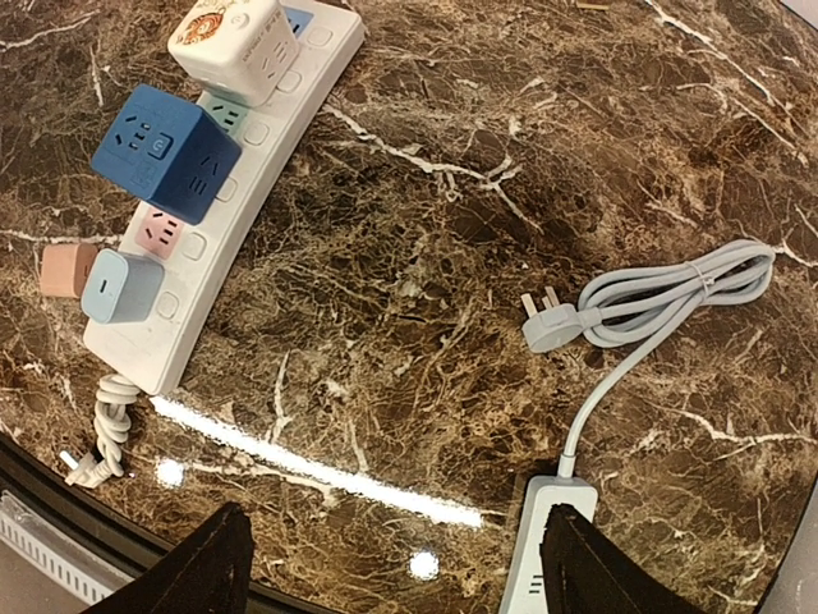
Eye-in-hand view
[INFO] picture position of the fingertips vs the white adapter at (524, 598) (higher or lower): Higher.
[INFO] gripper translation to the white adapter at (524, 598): 86 millimetres right, 195 millimetres down and 74 millimetres forward.
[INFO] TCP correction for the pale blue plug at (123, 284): 156 millimetres left and 6 millimetres up.
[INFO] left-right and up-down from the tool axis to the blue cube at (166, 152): 122 millimetres left and 75 millimetres up.
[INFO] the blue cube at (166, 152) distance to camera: 200 millimetres.
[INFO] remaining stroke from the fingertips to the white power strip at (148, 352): 155 millimetres.
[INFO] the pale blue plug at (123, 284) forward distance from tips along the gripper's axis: 138 millimetres.
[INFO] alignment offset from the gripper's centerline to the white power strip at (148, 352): 164 millimetres left and 49 millimetres down.
